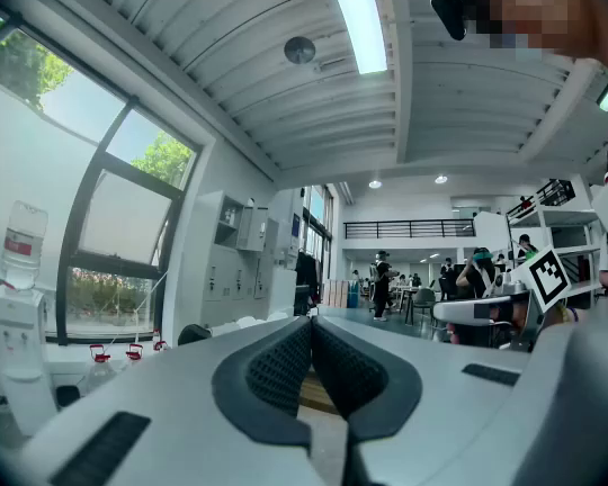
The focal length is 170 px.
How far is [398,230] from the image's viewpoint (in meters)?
4.388

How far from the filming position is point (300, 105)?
1.535m

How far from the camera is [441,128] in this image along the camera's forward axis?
1473mm

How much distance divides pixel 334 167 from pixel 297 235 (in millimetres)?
1797

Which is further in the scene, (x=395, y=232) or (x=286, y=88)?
(x=395, y=232)

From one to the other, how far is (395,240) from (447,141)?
3.112 m

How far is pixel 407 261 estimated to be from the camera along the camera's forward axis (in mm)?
4438

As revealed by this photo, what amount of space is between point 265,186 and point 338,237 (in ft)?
9.419

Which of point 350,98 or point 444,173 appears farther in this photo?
point 444,173

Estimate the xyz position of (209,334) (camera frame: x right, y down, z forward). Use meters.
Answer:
(-0.241, 0.236, 0.383)

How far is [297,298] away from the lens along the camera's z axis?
315.2 cm

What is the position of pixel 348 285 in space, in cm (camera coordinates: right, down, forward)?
(158.8, 153.1, 594.9)

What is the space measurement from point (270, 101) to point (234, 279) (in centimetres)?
188.4

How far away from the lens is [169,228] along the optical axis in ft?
5.195

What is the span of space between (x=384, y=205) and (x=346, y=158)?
2829 mm

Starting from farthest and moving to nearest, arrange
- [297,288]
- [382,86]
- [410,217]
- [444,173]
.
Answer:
[410,217] > [297,288] > [444,173] > [382,86]

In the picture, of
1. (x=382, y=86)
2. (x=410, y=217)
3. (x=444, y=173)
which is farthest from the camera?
(x=410, y=217)

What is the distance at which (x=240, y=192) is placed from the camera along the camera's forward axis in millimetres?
2183

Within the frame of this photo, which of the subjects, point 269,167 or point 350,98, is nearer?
point 350,98

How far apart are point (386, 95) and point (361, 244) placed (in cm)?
387.3

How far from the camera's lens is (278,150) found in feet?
7.652

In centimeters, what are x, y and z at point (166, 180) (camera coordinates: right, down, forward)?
(-150.7, -66.0, 151.3)

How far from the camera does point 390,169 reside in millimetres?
2084
